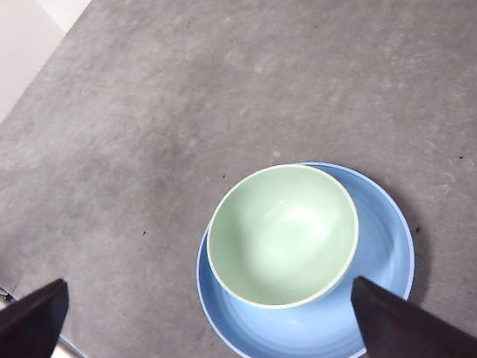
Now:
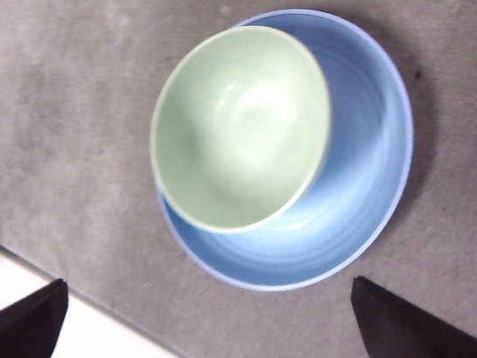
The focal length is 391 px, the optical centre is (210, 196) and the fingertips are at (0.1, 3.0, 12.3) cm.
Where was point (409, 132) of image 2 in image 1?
[411, 267]
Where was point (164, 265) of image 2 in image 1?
[180, 341]
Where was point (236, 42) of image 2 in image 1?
[291, 174]
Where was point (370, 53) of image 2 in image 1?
[386, 205]
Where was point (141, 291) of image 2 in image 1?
out of view
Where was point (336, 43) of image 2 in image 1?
[360, 194]
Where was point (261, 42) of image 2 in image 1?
[312, 178]
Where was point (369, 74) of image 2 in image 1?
[383, 220]
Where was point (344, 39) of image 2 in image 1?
[367, 192]
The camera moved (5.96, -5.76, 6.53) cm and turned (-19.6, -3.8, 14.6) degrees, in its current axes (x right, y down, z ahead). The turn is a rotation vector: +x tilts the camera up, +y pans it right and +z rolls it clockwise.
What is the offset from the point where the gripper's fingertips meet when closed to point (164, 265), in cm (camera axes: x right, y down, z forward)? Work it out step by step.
In image 1: (180, 341)
Lens distortion: small
Without the rotation = (180, 341) rotated by (19.6, 3.8, -14.6) degrees = (226, 202)
Disparity in y = 202 - 265 = -63 px
Pixels from centre = 202 - 196 = 6 px
Depth = (focal length · move down - pixels from centre · move ahead) / disparity = (391 · (-5.76) - 6 · 6.53) / (-63) = (-2252.16 - 39.18) / (-63) = -2291.34 / (-63) = 36.4 cm
Right of the camera = (x - centre x) · depth / focal length = (164 - 210) · 36.4 / 391 = -4.3 cm
Down from the camera = (y - centre y) · depth / focal length = (265 - 196) · 36.4 / 391 = 6.4 cm
Offset = (right, down, depth) - fingertips = (-4.3, 6.4, 36.4) - (0.1, 3.0, 12.3) = (-4.4, 3.4, 24.1) cm
If I closed now, would that point be between the fingertips? no
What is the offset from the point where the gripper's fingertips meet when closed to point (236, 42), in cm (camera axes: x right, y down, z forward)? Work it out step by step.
In image 1: (291, 174)
Lens distortion: small
Without the rotation = (291, 174) rotated by (19.6, 3.8, -14.6) degrees = (300, 5)
Disparity in x = 300 - 236 = 64 px
Pixels from centre = 300 - 210 = 90 px
Depth = (focal length · move right - pixels from centre · move ahead) / disparity = (391 · 5.96 - 90 · 6.53) / 64 = (2330.36 - 587.7) / 64 = 1742.66 / 64 = 27.2 cm
Right of the camera = (x - centre x) · depth / focal length = (236 - 210) · 27.2 / 391 = 1.8 cm
Down from the camera = (y - centre y) · depth / focal length = (42 - 196) · 27.2 / 391 = -10.7 cm
Offset = (right, down, depth) - fingertips = (1.8, -10.7, 27.2) - (0.1, 3.0, 12.3) = (1.7, -13.7, 14.9) cm
If I closed now, would that point be between the fingertips? no
